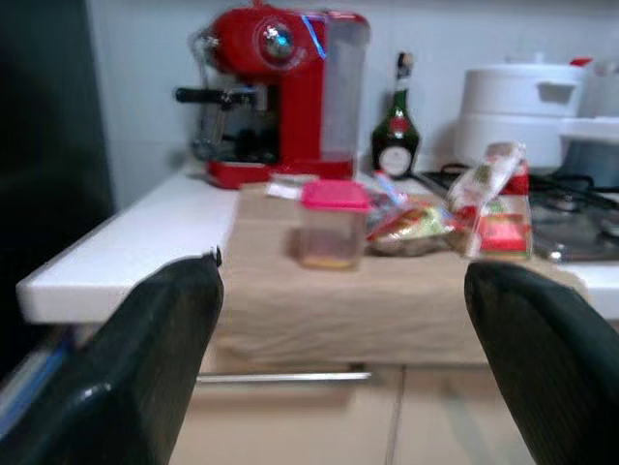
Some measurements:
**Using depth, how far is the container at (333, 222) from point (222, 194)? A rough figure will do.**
30cm

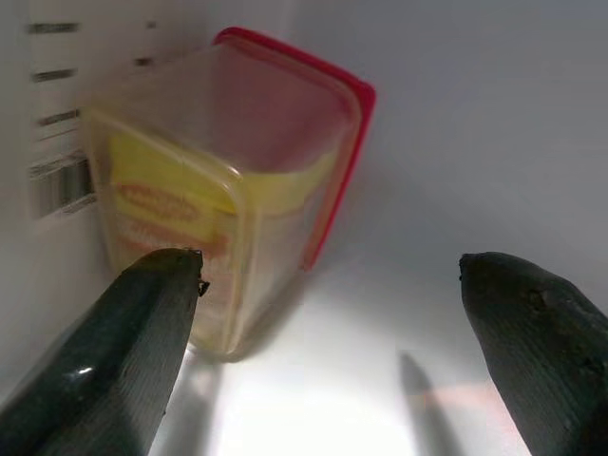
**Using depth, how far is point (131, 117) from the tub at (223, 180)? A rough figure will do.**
3cm

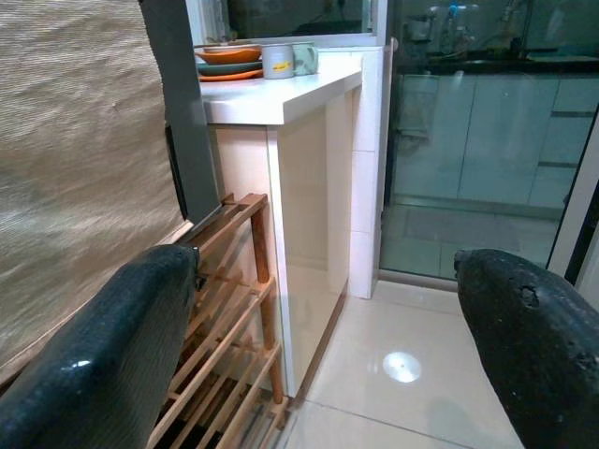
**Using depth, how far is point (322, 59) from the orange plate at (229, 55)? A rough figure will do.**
26cm

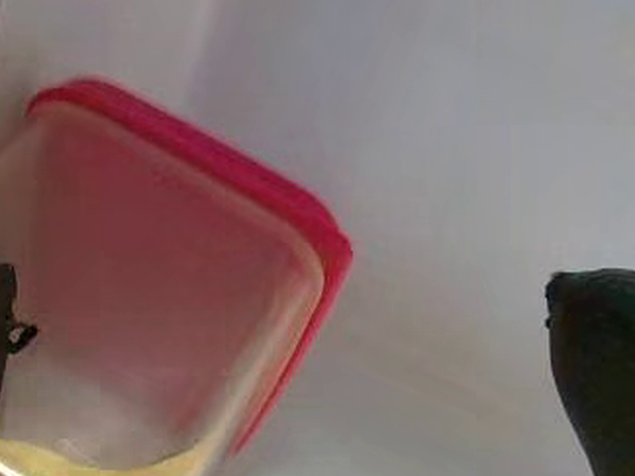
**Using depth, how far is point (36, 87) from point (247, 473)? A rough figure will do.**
12cm

